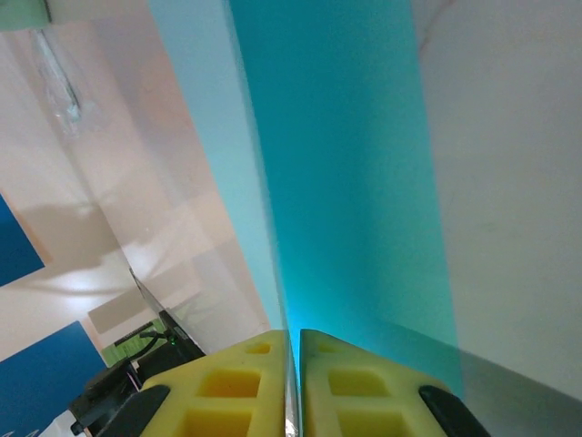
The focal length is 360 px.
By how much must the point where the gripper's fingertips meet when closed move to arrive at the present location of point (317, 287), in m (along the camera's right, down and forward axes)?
(0.008, -0.011, 0.027)

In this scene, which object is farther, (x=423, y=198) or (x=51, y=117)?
(x=51, y=117)

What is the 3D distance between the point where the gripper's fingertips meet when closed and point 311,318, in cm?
4.2

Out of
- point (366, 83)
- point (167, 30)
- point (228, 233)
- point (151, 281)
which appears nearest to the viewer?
point (366, 83)

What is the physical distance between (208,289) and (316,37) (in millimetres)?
211

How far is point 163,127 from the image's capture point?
0.178 metres

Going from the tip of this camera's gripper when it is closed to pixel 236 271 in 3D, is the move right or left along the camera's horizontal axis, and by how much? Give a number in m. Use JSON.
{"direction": "left", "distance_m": 0.029}

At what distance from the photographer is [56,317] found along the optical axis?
2.194 ft

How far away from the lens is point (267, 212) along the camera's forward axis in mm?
126

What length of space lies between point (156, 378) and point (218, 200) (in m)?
0.103

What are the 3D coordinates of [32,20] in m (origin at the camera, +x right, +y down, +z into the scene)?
(-0.196, -0.151, 0.270)

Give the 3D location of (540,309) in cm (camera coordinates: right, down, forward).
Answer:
(4.5, 1.6, 6.3)

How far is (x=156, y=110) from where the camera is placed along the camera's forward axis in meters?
0.177

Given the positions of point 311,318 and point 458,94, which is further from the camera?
point 311,318

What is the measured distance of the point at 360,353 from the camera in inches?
2.99

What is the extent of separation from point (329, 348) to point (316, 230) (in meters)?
0.037

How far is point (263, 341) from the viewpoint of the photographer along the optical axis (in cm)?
8.3

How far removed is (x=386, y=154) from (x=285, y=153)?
37 millimetres

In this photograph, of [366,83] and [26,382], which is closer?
[366,83]

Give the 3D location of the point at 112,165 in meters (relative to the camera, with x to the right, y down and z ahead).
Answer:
(-0.176, -0.053, 0.352)

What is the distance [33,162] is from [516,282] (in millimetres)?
749

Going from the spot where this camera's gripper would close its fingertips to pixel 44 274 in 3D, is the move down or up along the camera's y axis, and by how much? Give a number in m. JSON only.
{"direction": "down", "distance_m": 0.069}

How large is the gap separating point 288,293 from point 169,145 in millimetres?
101

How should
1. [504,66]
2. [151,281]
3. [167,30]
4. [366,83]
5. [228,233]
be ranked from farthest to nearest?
[151,281], [228,233], [167,30], [366,83], [504,66]

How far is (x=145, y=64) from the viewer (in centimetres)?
16.0

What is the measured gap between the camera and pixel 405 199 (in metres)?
0.076

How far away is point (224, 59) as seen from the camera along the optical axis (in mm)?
108
